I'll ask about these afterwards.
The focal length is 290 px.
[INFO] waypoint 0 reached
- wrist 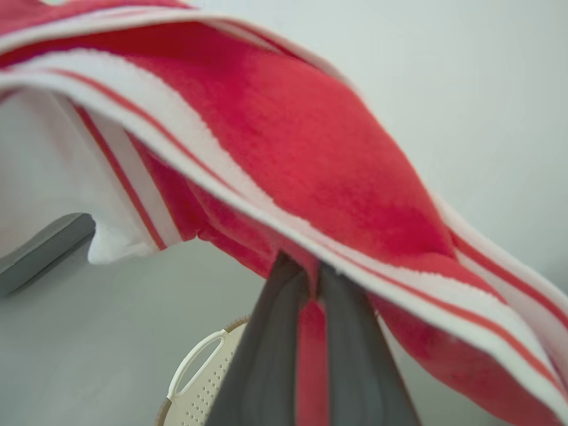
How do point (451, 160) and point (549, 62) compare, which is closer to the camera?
point (549, 62)

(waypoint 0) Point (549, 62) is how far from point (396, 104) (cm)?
18

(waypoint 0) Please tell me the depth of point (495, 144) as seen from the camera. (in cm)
37

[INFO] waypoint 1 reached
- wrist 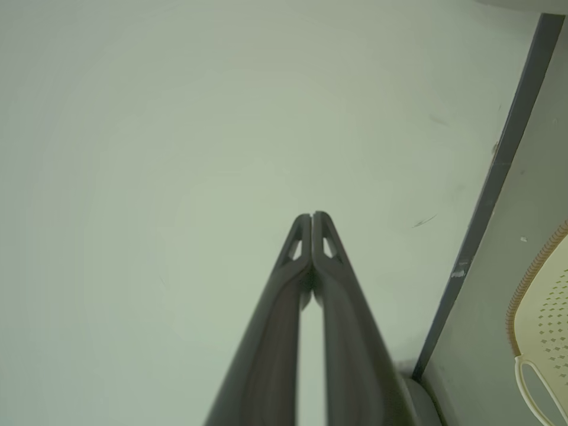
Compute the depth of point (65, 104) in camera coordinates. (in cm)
44

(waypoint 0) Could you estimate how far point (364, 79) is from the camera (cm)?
43

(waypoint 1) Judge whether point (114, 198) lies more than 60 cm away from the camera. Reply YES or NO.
NO.

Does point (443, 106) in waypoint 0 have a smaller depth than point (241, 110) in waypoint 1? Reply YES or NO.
YES.

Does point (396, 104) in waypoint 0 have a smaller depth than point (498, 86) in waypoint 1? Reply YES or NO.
YES.

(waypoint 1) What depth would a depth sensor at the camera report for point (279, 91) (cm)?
46

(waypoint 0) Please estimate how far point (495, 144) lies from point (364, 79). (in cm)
20

